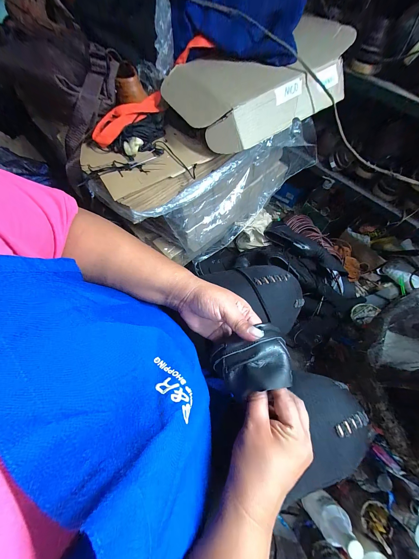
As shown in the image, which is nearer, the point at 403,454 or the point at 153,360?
the point at 153,360

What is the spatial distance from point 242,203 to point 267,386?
1.785ft

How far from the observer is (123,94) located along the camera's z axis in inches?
17.37

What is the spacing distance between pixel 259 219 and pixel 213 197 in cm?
32.4

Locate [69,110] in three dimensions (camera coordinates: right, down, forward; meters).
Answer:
(-0.277, -0.335, 0.428)

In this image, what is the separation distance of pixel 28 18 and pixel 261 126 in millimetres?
680

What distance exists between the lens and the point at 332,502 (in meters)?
0.490

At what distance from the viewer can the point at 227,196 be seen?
531mm

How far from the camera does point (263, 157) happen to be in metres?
0.524

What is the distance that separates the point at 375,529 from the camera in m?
0.456

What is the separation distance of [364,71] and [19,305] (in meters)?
0.727

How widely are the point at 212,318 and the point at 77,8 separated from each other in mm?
864

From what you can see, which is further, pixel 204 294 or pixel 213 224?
pixel 213 224

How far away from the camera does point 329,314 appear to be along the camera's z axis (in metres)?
0.699

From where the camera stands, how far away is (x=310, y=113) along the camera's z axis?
0.439m

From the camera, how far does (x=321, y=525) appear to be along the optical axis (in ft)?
1.574

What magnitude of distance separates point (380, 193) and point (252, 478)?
75.2 cm

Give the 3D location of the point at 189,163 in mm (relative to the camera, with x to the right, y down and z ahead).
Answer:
(-41, -236, 439)

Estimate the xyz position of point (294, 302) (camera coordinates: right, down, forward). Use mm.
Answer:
(141, 37, 356)

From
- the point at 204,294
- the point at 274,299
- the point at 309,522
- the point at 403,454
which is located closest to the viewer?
the point at 204,294

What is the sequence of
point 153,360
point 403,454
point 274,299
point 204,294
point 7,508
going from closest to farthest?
1. point 7,508
2. point 153,360
3. point 204,294
4. point 274,299
5. point 403,454

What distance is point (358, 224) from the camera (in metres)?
0.765
